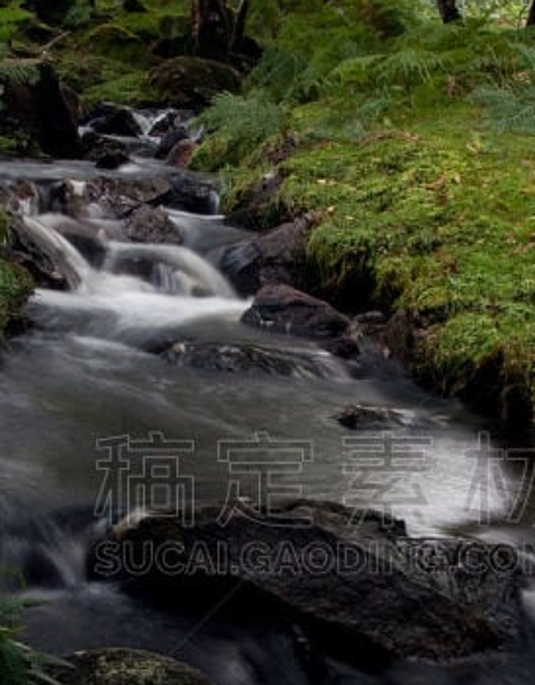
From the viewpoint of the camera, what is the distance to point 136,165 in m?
12.0

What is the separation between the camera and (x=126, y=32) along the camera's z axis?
1688 cm

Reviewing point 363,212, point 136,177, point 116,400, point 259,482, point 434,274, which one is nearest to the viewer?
point 259,482

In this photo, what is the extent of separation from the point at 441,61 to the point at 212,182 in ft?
8.50

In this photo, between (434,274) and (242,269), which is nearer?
(434,274)

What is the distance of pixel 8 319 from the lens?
22.1ft

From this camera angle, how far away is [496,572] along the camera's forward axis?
4.23 m

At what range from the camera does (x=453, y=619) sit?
3.90 metres

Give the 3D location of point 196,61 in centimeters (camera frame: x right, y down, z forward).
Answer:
(-91, -363, 1535)

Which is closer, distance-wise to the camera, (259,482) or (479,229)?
(259,482)

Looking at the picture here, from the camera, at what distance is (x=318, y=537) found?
400 cm

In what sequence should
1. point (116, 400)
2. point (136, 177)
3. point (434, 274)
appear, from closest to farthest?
point (116, 400) → point (434, 274) → point (136, 177)

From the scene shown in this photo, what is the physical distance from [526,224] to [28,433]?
13.4 ft

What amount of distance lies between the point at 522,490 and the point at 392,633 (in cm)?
160

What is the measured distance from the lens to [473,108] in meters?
10.8

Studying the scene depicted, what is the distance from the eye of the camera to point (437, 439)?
19.2 feet

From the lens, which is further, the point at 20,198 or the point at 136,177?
the point at 136,177

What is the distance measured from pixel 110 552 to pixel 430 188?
17.3 feet

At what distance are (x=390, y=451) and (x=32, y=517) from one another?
6.71 feet

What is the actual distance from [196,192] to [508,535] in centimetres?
675

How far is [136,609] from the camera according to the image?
387 cm

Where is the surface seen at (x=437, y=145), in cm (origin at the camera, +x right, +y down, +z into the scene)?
(146, -165, 973)

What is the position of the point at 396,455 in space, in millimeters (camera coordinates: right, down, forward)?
(660, 573, 5611)
